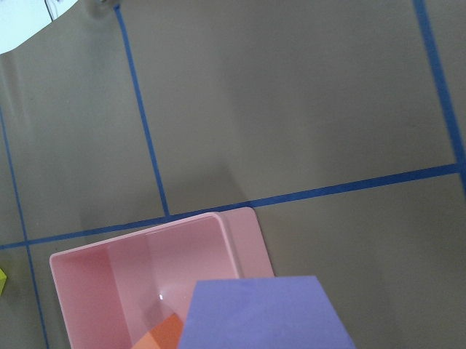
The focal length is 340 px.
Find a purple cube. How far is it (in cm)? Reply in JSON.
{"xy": [271, 313], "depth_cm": 11.8}
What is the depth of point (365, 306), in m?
0.40
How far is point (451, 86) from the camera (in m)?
0.34
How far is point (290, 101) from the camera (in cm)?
42.2
